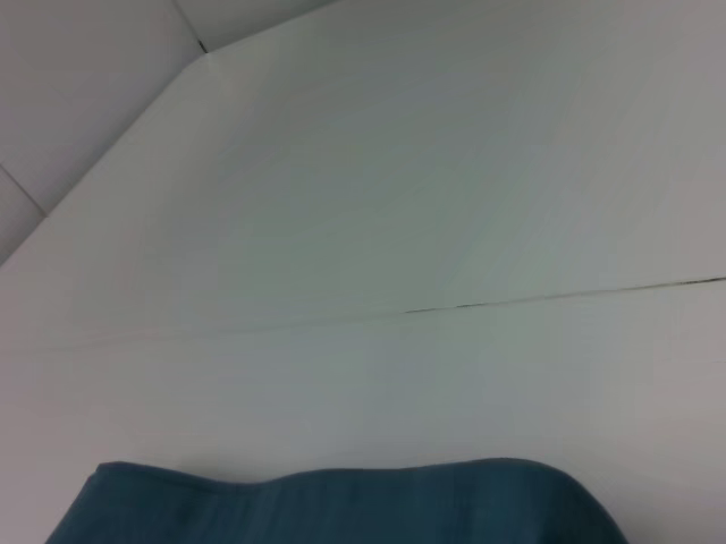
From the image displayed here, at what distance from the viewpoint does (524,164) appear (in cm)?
43.4

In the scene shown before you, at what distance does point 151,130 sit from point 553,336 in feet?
2.30

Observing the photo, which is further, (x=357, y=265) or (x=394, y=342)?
(x=357, y=265)

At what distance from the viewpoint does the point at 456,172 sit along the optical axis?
0.47 metres

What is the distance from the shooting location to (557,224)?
1.241 feet

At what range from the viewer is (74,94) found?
2.919ft

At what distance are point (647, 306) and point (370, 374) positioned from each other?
139mm

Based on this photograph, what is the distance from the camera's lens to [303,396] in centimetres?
37.3

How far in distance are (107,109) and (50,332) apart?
44.8cm

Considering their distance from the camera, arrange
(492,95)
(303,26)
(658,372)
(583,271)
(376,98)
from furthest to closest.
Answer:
(303,26)
(376,98)
(492,95)
(583,271)
(658,372)

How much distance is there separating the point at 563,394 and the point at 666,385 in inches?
1.61

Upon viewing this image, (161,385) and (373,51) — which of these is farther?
(373,51)

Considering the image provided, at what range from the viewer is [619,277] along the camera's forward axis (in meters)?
0.33

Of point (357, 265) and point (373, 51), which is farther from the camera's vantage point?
point (373, 51)

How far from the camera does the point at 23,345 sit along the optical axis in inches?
23.19

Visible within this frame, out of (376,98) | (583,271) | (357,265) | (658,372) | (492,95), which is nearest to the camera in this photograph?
(658,372)

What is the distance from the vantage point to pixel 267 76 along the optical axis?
821 mm

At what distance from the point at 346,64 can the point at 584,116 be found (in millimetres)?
345

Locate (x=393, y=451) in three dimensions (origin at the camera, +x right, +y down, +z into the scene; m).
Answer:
(0.011, 0.081, 0.316)

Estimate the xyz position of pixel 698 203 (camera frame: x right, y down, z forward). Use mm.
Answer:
(161, -35, 341)

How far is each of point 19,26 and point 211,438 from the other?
0.68 metres

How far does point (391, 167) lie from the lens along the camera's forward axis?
20.27 inches

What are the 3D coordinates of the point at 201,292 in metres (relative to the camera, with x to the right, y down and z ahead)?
(-0.125, 0.013, 0.511)
